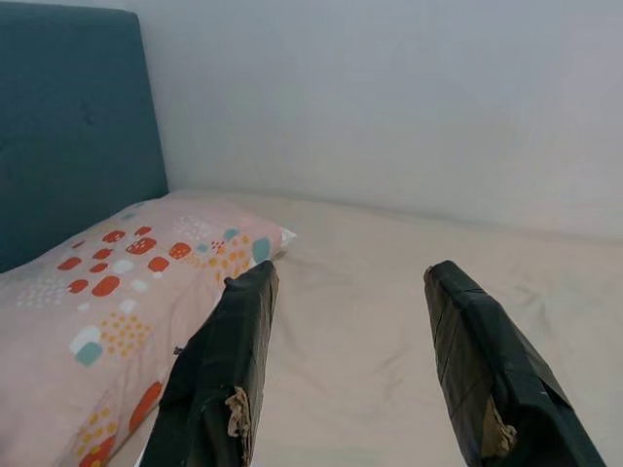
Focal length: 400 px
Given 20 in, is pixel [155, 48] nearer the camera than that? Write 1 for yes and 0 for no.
0

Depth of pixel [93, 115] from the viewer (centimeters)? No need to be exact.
84 cm

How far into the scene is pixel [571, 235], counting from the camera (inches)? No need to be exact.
37 in

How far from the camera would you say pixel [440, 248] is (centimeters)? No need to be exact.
86 cm

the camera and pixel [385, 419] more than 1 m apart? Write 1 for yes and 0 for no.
0

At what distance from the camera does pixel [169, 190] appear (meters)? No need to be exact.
1.16 m

